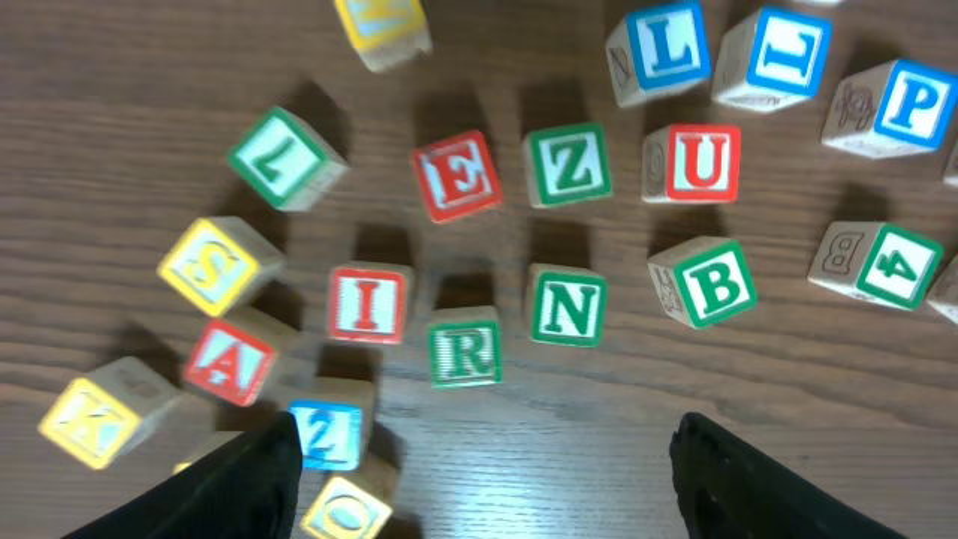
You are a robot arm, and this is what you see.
Suppose the red-framed cube at 454,165 and the block at 114,403 swapped positions. From the camera's view, which side of the block at 114,403 would the red-framed cube at 454,165 sit on, left or right?
Answer:
left
If you crop this photo a little at a time from the bottom edge, which of the block at 114,403 or the red-framed cube at 454,165 gets cut off first?
Answer:
the block
If I tell someone standing where the camera is to look left of the green-framed cube at 285,159 to find the block at 114,403, is that correct advice?
Answer:
yes
If one arm comes in from the left edge of the photo and another from the right, which arm is farther from the green-framed cube at 285,159, left or right?
Answer:
right
